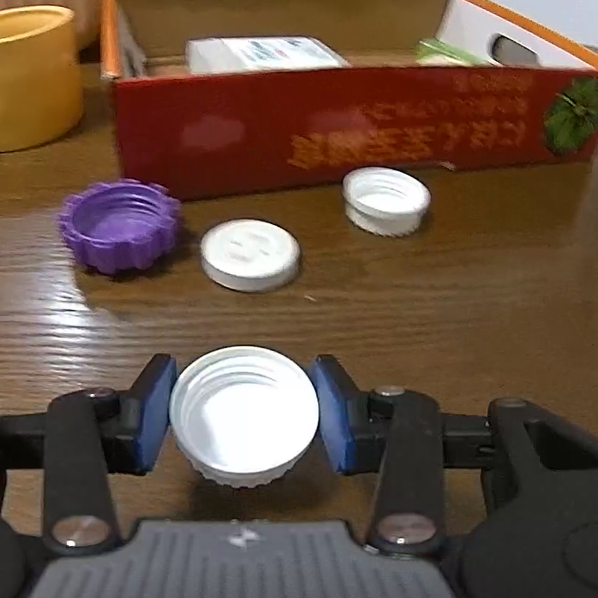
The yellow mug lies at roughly 31.4 cm from the camera.
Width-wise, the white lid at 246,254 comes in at 4.3 cm.
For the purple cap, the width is 5.4 cm.
